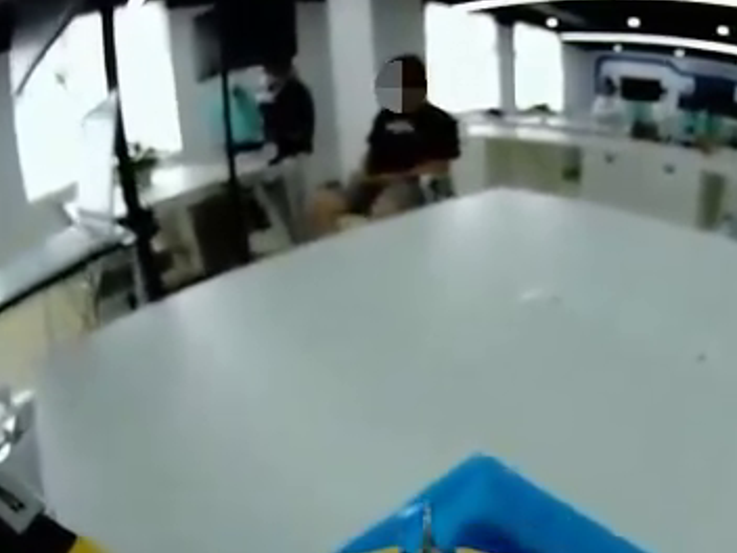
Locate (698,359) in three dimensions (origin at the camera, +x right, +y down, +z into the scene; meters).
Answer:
(0.355, 0.079, 0.378)

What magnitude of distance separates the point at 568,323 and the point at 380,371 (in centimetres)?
23.1

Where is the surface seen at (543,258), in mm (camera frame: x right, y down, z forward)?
(278, -33, 673)

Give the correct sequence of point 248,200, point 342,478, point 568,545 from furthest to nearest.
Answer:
point 248,200 → point 342,478 → point 568,545

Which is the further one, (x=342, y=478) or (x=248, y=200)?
(x=248, y=200)

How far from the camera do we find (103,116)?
2.188 ft

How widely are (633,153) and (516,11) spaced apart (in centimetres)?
414.7

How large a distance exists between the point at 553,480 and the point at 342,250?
58.1 cm

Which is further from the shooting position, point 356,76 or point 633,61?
point 633,61

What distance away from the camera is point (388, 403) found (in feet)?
1.263

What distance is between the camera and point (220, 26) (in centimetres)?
153.0

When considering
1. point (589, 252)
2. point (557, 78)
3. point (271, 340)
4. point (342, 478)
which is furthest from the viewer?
point (557, 78)

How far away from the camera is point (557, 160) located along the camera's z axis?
3139 mm

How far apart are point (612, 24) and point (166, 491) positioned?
21.977 ft

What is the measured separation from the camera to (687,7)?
344.8cm

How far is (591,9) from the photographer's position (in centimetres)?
454.2

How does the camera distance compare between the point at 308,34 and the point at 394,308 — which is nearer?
the point at 394,308

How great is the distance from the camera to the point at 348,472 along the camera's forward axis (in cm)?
31.2

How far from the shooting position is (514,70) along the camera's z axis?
210.97 inches

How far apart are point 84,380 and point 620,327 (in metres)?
0.670

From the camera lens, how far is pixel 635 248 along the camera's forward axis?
0.697 metres

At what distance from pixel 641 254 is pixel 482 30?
5440mm

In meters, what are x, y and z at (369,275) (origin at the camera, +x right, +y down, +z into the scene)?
(0.001, -0.001, 0.669)
